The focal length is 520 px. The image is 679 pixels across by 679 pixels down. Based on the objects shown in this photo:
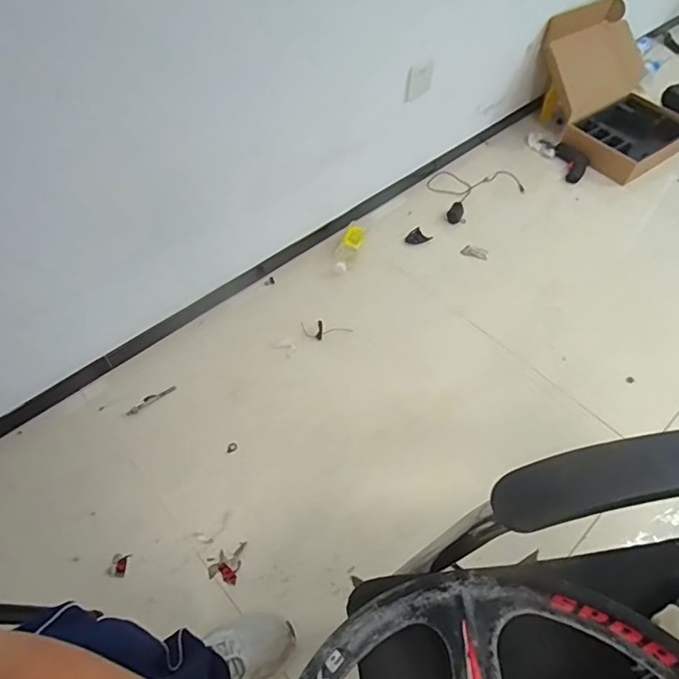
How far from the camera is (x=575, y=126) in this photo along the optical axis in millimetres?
1721

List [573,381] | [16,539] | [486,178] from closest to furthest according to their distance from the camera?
1. [16,539]
2. [573,381]
3. [486,178]

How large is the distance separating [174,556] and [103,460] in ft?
0.83

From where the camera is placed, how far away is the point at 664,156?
1653 millimetres

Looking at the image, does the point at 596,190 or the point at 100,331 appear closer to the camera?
the point at 100,331

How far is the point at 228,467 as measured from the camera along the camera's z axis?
1.04 meters

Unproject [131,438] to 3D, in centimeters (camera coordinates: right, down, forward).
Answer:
(-43.1, 20.5, 106.6)

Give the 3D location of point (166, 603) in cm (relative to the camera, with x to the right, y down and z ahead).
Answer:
(-30.0, 45.8, 89.2)

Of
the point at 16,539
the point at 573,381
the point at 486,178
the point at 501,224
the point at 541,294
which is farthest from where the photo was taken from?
the point at 486,178

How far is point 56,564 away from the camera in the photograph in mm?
926

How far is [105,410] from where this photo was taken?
1092mm

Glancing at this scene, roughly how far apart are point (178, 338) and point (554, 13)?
1.49 m

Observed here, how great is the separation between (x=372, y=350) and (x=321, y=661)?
0.82 m

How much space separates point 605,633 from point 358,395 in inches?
31.73

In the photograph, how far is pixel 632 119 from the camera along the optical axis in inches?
68.57

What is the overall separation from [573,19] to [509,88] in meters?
0.32

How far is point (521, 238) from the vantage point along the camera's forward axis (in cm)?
144.1

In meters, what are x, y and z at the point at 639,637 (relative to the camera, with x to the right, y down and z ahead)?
(0.218, 0.217, 0.374)

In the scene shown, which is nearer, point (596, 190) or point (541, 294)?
point (541, 294)

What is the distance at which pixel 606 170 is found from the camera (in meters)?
1.68

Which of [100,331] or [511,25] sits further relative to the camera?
[511,25]

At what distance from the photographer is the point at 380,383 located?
3.922 feet

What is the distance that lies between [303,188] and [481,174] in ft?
2.16
